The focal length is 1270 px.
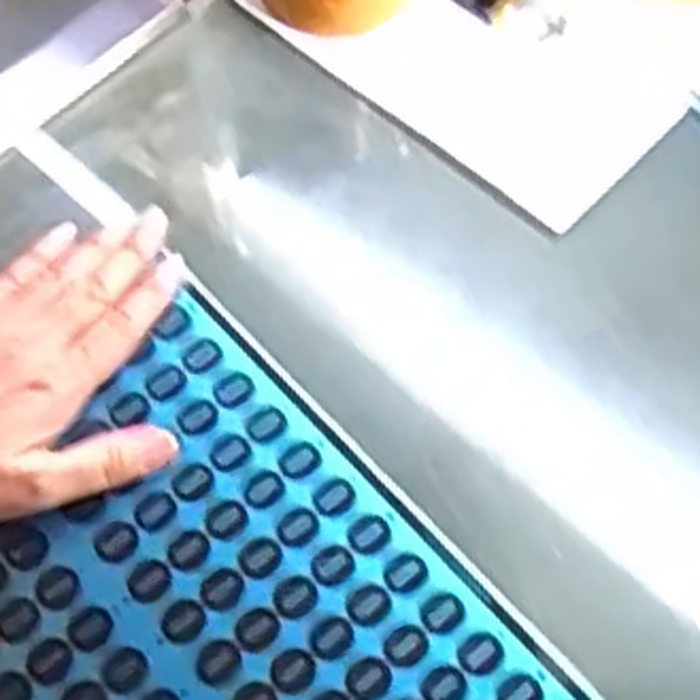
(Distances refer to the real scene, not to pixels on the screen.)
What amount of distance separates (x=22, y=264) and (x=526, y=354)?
0.23 metres

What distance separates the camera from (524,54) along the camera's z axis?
0.65 meters

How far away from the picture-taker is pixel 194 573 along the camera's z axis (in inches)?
19.95

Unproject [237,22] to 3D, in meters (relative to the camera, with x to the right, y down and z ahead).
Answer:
(-0.057, -0.165, 0.645)

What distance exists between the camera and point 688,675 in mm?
513

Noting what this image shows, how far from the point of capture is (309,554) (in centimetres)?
51.2

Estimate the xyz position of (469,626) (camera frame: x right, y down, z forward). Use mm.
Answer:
(47, 109, 502)

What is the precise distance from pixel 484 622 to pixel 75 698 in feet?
0.53

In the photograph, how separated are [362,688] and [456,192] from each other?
23.5 centimetres

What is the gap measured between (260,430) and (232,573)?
0.209ft

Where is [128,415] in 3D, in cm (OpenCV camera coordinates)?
(-9.4, 2.8, 53.7)

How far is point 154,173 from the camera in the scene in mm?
602

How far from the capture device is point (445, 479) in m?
0.53

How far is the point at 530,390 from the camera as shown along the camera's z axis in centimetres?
58.3

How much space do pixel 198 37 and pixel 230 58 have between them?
24mm

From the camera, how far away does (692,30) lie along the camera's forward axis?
24.76 inches

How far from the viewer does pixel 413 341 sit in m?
0.59
